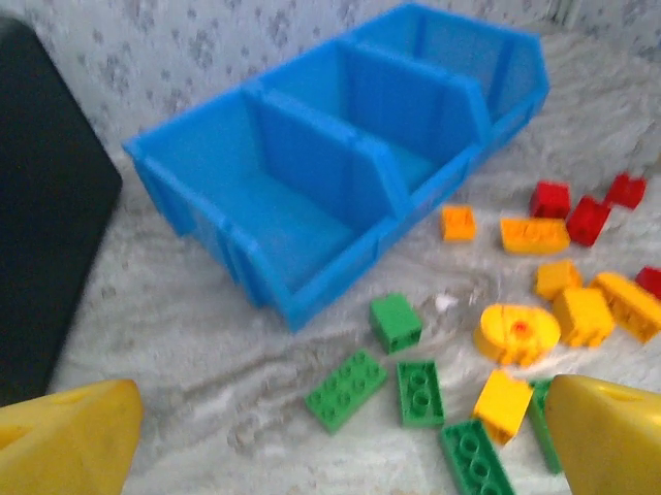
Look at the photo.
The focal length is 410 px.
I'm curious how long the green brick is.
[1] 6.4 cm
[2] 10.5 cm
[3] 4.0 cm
1
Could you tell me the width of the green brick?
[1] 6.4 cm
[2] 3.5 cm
2
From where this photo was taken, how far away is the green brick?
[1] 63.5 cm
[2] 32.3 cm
2
